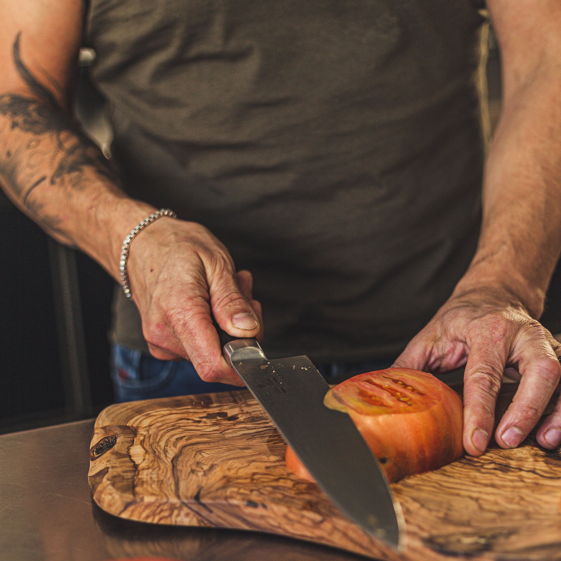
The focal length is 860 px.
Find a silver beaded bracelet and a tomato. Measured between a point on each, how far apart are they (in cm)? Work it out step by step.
Silver beaded bracelet: at (130, 240), depth ≈ 67.7 cm
Tomato: at (399, 420), depth ≈ 54.1 cm
Gap in the image plane ≈ 22.6 cm
Depth gap = 67.7 − 54.1 = 13.6 cm
Total distance = √(gap in the image plane² + depth gap²) = √(22.6² + 13.6²) = 26.4 cm
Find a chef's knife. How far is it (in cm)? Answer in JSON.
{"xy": [319, 435], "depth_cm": 52.8}
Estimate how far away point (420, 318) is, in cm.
83.1
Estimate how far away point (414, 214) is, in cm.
80.7
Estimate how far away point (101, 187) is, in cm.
73.8
